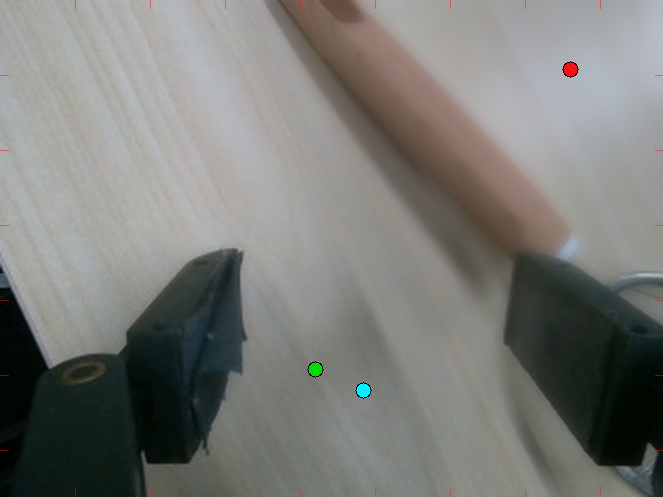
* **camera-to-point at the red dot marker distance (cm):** 19.7
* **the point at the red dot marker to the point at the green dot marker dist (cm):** 17.2
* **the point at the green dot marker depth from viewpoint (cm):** 12.9
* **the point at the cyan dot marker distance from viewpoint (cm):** 13.4
